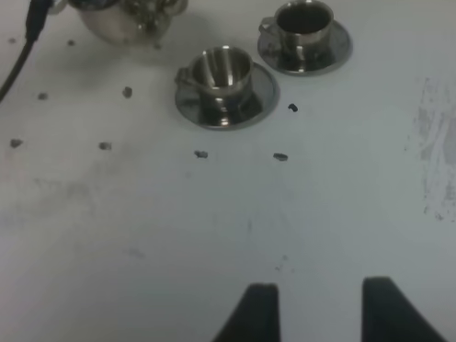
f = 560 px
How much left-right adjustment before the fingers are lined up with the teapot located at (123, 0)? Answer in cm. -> Roughly 12.9 centimetres to the left.
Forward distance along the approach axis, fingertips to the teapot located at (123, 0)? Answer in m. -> Still 0.371 metres.
